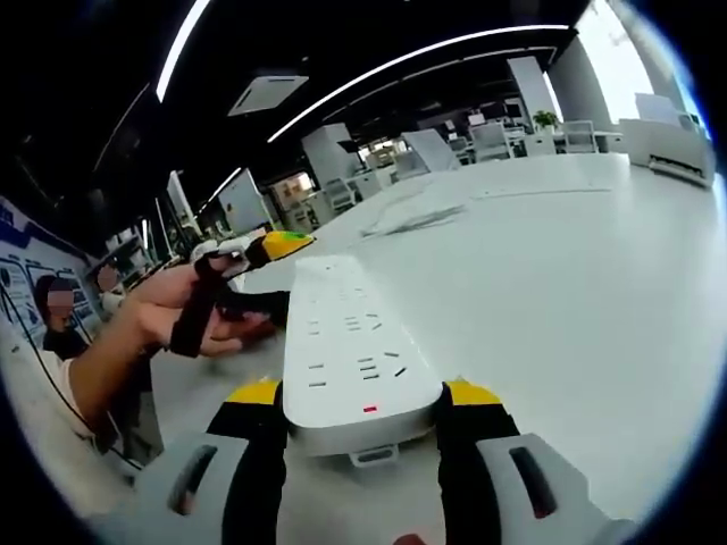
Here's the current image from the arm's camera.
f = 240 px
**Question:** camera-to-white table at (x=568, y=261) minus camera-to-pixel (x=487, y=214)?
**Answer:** around -6.7 inches

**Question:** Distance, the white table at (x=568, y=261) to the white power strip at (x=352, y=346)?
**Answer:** around 8.2 inches

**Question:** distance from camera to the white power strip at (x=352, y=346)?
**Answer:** around 4.7 inches

